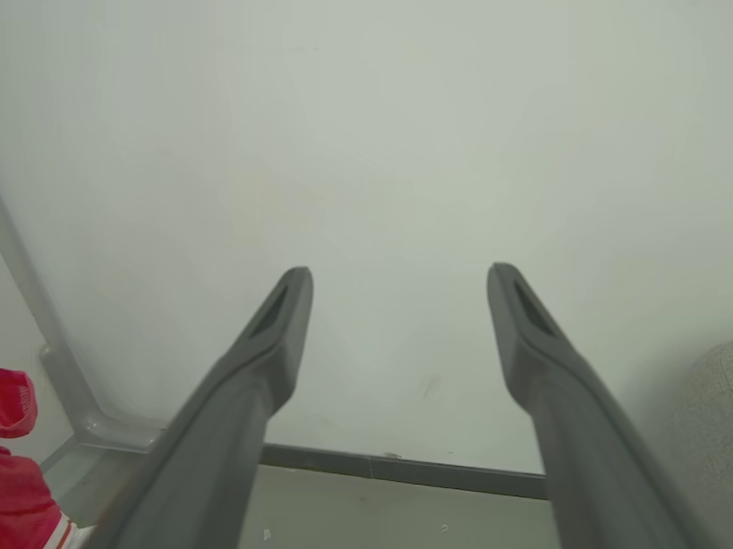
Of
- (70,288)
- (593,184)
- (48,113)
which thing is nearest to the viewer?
(593,184)

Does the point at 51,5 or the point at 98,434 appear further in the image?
the point at 98,434

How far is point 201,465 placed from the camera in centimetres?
6.6

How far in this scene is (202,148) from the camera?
50.6 cm

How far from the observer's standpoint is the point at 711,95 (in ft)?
1.122

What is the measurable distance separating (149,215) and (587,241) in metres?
0.516

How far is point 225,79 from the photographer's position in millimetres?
459

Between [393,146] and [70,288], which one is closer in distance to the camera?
[393,146]

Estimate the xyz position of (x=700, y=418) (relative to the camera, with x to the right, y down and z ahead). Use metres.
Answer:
(0.266, 0.114, 0.346)

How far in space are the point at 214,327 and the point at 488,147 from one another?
0.440 m

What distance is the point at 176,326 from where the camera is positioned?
0.655 meters

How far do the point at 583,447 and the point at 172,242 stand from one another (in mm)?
595

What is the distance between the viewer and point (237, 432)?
0.238 feet

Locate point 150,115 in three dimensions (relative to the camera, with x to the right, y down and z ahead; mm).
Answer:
(-245, -181, 505)

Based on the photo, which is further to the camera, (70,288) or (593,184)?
(70,288)

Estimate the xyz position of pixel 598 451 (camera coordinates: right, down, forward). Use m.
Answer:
(0.032, 0.025, 0.062)

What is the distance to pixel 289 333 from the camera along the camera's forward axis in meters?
0.091

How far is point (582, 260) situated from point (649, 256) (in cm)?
5.9

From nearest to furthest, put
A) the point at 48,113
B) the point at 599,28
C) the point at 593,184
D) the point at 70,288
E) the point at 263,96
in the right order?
the point at 599,28 < the point at 593,184 < the point at 263,96 < the point at 48,113 < the point at 70,288

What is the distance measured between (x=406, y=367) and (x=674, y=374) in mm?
297

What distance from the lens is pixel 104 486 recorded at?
743 millimetres

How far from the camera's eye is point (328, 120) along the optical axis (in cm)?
44.8
